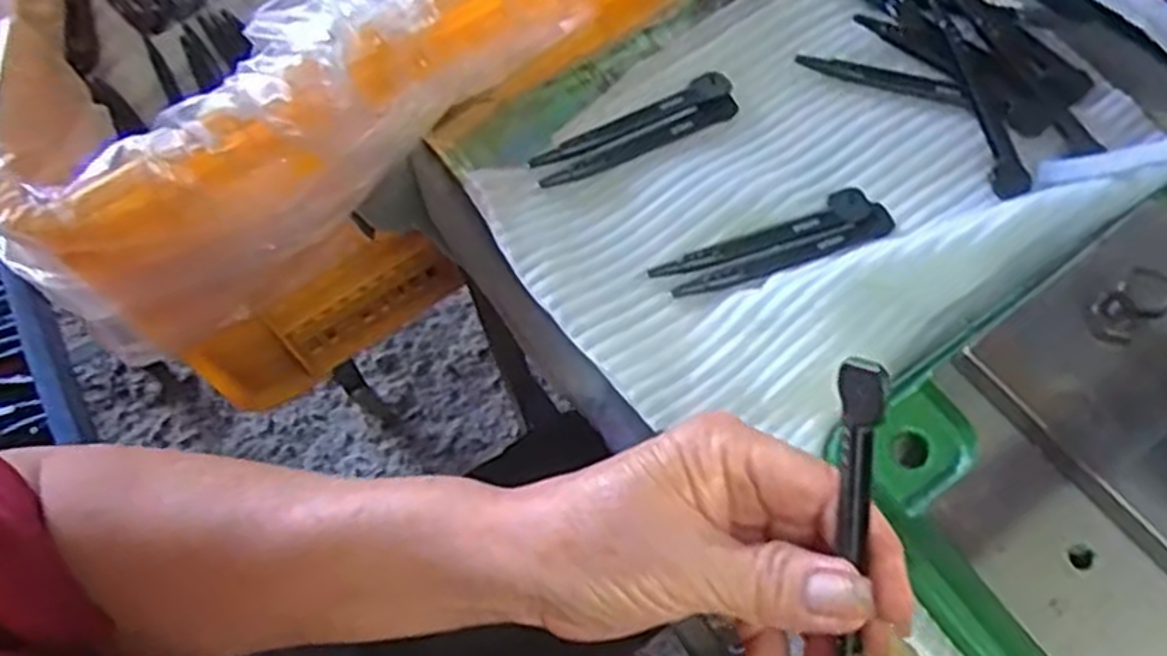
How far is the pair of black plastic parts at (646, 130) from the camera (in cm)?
42.7
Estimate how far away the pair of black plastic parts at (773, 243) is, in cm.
40.0
